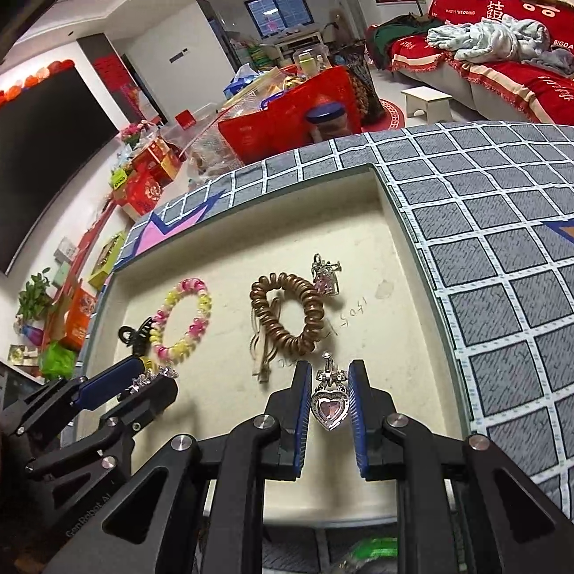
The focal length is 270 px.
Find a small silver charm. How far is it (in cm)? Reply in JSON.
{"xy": [324, 270], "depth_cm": 16.1}
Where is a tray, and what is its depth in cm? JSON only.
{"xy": [341, 216], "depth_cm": 20.2}
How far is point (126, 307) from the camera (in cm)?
24.1
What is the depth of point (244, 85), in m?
0.692
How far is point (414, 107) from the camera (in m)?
1.218
